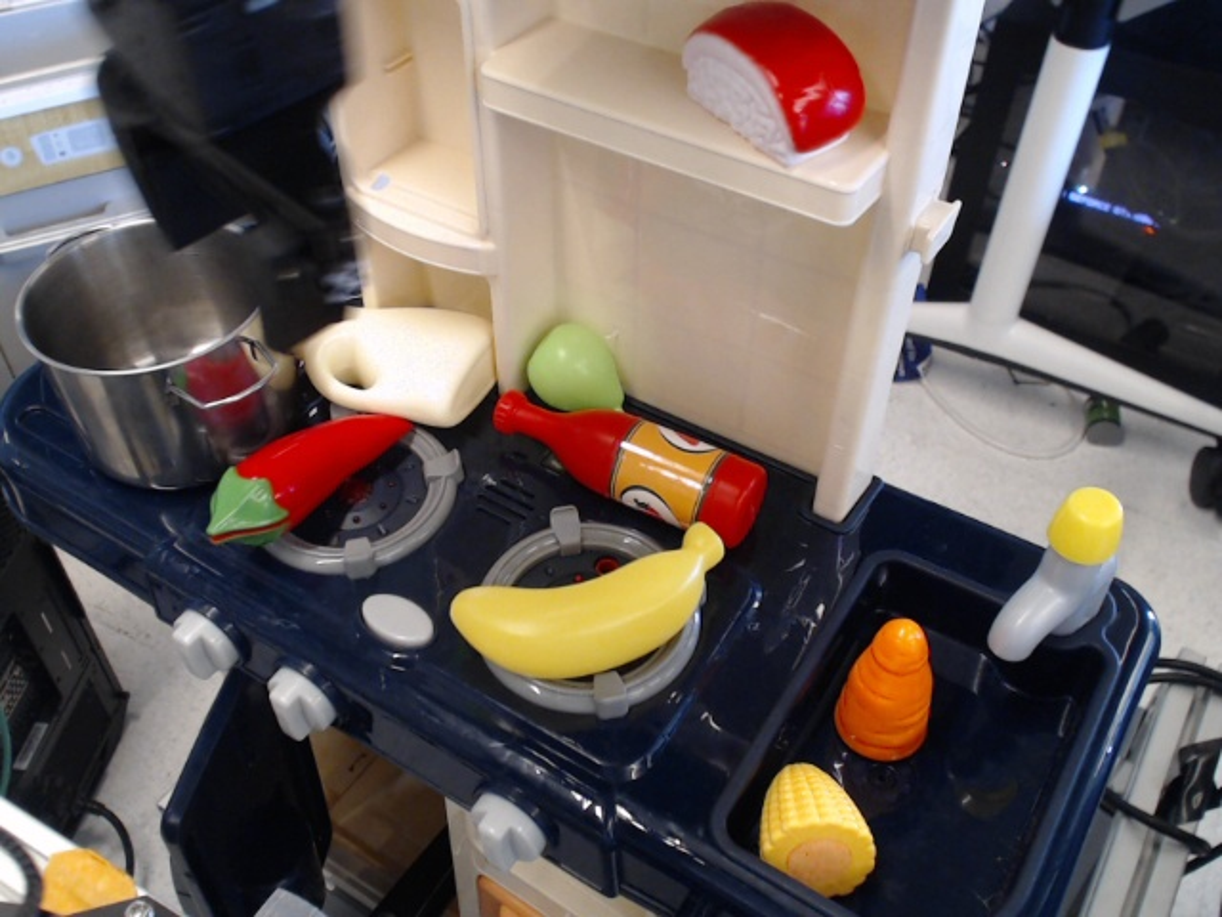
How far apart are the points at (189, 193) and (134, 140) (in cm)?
2.9
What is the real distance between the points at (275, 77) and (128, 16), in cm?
3.5
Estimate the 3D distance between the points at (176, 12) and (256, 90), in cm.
3.6
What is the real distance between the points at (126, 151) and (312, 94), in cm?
5.9
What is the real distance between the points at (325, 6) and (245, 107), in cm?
3.1
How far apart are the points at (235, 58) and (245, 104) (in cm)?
1.3
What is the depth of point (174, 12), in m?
0.249
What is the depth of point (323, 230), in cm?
28.2
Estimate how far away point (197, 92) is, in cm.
27.1
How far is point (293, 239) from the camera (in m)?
0.290
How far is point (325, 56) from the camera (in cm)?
29.3
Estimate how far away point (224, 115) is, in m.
0.281
